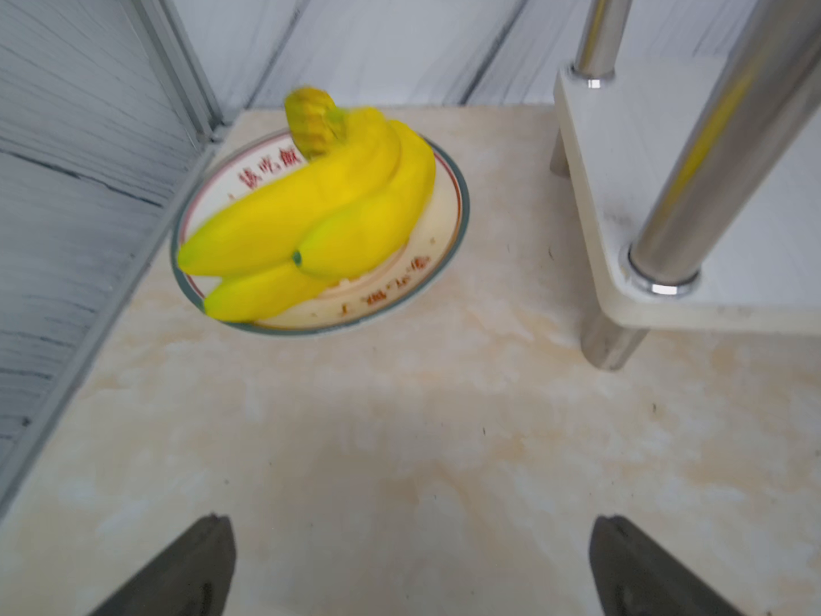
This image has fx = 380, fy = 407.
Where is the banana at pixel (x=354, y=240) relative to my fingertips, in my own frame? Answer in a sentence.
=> To land the fingertips on the banana at pixel (x=354, y=240), translate the gripper 0.023 m left, 0.030 m up and 0.125 m forward.
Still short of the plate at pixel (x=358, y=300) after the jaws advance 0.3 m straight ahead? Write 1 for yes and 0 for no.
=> 0
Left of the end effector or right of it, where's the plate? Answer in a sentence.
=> In the photo, the plate is found to the left of the gripper.
